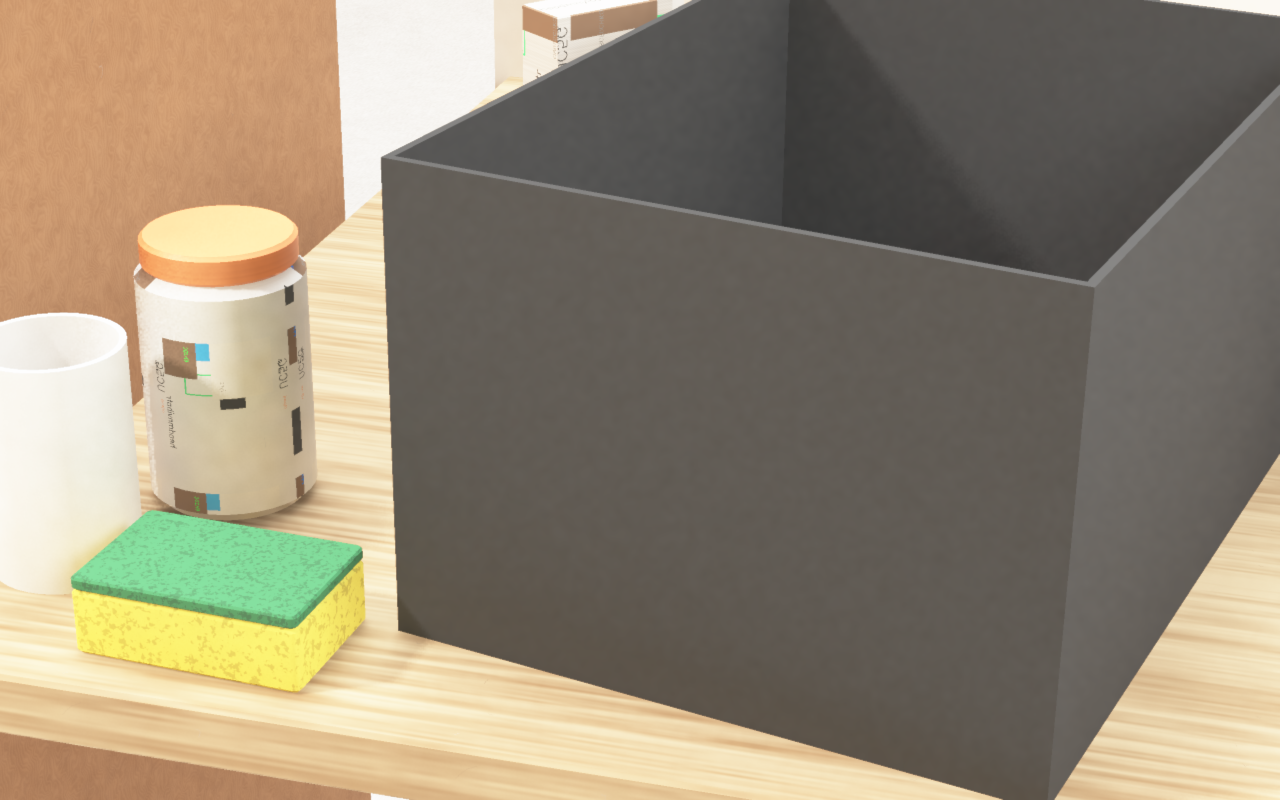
<question>Tell me whether the sponge located at (220, 600) is closer to the camera than the spot at (1133, 81).</question>
<answer>yes</answer>
<question>How far into the scene is the jar located at (226, 361), counting from the camera? Roughly is fine.</question>
<answer>44 in</answer>
<question>Estimate the camera's range to the spot at (527, 729). Roughly is fine.</question>
<answer>39 in</answer>
